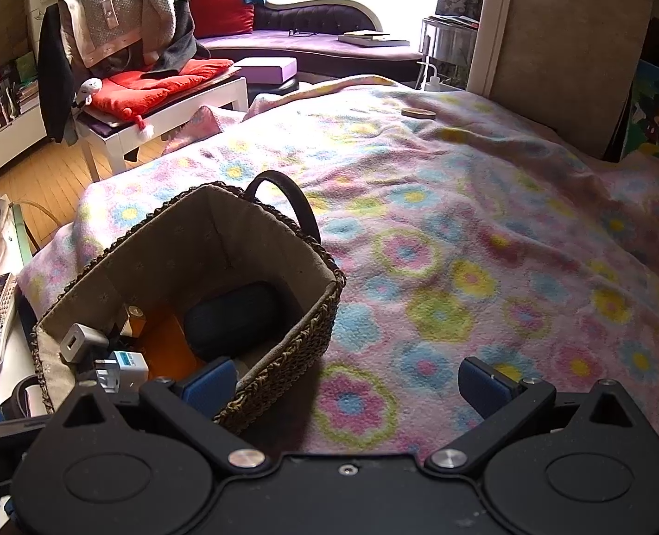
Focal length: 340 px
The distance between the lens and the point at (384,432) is 24.4 cm.
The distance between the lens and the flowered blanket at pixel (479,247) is 36.9 cm.
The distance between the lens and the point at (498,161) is 51.2 cm.
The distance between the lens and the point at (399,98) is 70.7 cm.
